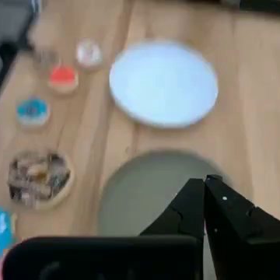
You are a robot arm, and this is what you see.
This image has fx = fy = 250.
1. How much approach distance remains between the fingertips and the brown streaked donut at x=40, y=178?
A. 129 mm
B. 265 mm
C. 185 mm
C
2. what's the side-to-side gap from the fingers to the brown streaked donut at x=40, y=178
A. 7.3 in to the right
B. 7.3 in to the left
B
